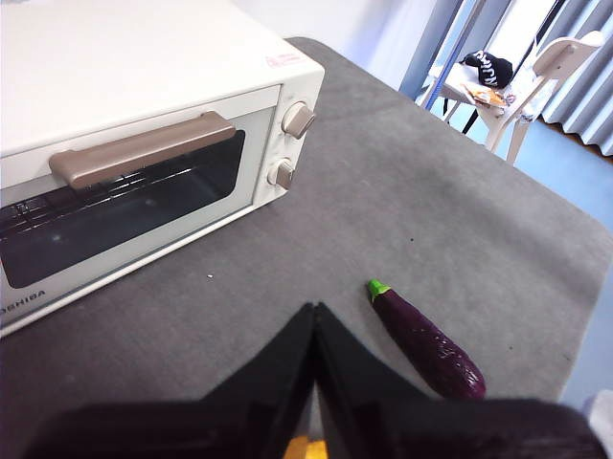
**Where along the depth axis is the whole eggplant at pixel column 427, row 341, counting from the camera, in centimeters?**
It's roughly 45.8 centimeters from the lens.

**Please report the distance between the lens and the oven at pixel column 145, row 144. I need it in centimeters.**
About 30.9 centimeters from the camera.

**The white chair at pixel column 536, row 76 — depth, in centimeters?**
Looks like 168.1 centimeters.

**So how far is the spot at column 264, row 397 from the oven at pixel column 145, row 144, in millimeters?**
~271 millimeters

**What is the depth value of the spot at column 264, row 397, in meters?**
Around 0.079 meters.

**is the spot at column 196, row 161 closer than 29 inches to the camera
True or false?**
True.

